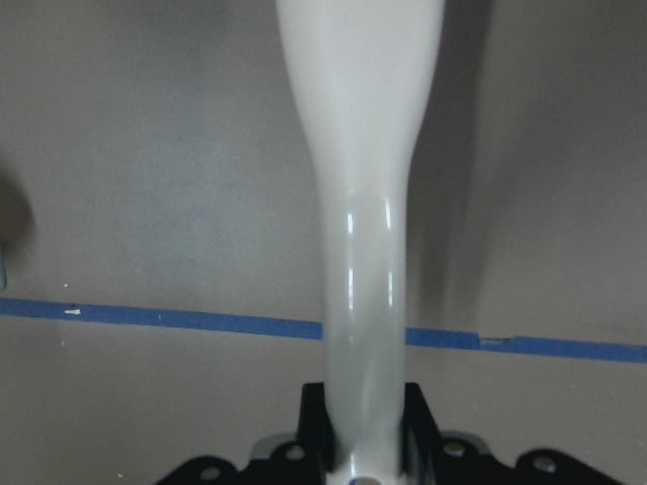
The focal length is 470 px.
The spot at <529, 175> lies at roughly 19.0 cm from the camera.
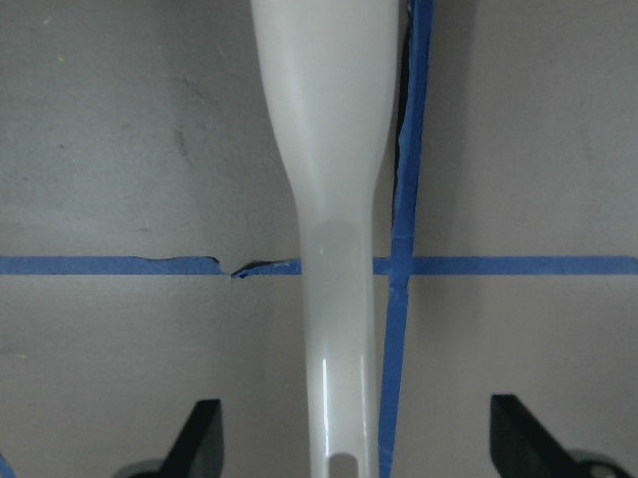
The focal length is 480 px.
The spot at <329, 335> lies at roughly 15.5 cm from the camera.
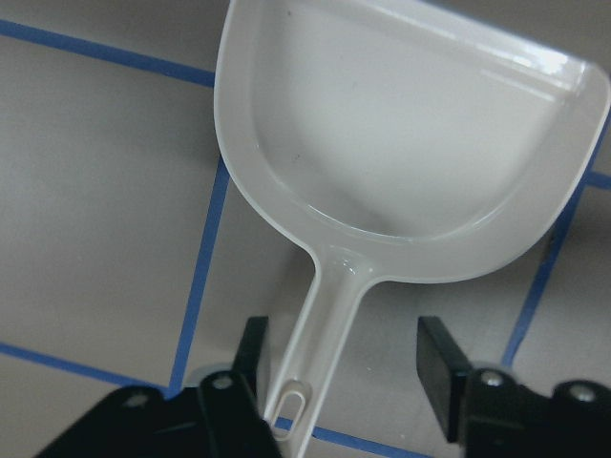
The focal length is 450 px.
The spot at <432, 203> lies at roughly 30.8 cm from the camera.
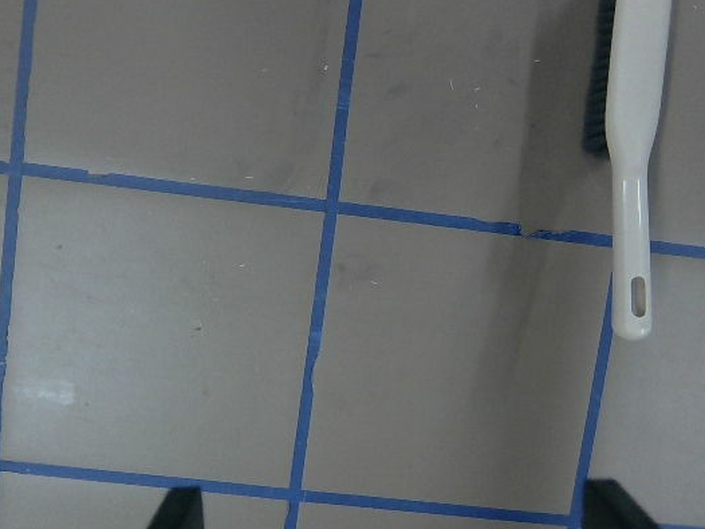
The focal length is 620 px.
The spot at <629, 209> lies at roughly 44.3 cm from the camera.
